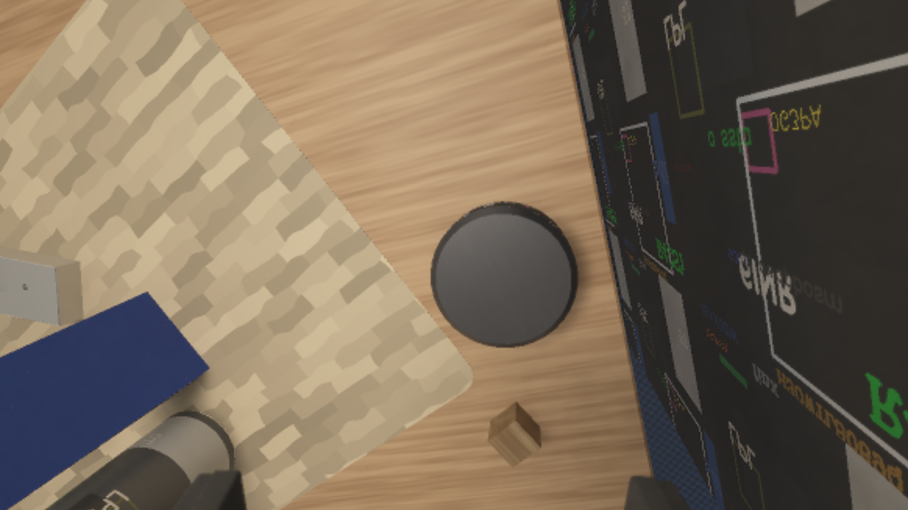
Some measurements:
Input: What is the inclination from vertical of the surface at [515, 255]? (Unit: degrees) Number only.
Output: 90
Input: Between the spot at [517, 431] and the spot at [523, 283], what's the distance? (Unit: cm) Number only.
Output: 10.1
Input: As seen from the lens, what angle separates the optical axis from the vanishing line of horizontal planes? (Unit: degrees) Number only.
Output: 75
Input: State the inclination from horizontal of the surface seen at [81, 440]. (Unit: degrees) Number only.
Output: 77
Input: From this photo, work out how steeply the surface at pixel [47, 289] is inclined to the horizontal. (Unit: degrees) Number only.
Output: 0
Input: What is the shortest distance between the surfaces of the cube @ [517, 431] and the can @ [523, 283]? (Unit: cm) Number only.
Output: 5.2
